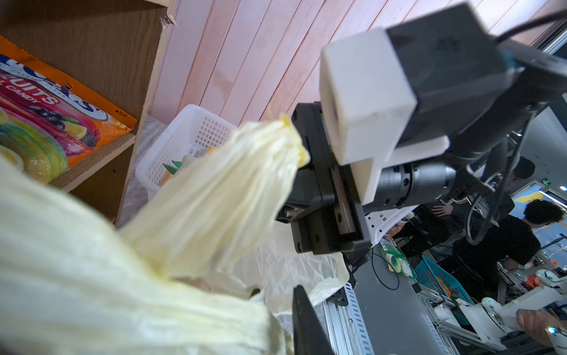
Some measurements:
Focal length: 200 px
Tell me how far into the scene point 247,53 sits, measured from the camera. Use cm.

I'd say 58 centimeters.

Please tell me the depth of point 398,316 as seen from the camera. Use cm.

Depth: 60 centimeters.

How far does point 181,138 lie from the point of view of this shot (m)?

The camera is 0.49 meters from point 181,138.

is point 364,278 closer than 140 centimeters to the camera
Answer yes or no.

yes

